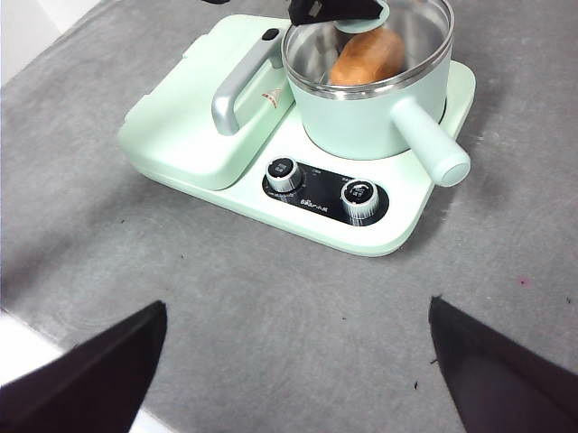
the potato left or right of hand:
Right
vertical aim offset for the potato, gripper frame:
73 mm up
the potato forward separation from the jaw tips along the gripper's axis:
292 mm
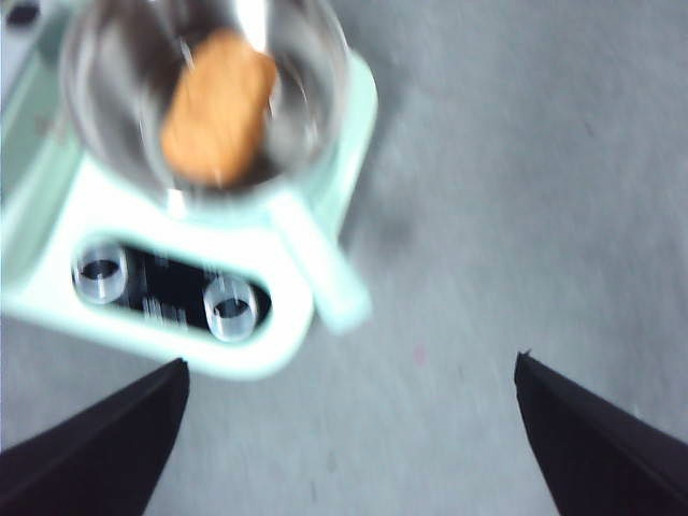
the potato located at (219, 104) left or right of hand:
Left
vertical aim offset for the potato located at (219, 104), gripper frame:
53 mm up
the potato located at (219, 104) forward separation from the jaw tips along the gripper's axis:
174 mm
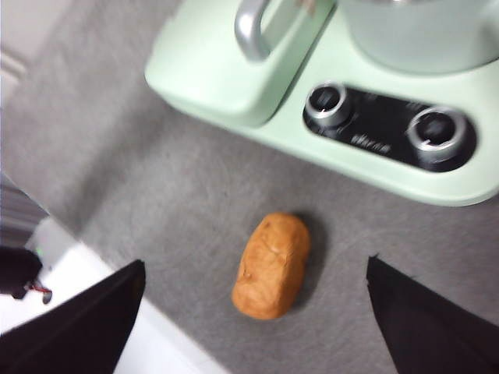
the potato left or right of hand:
Right
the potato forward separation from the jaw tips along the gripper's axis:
138 mm
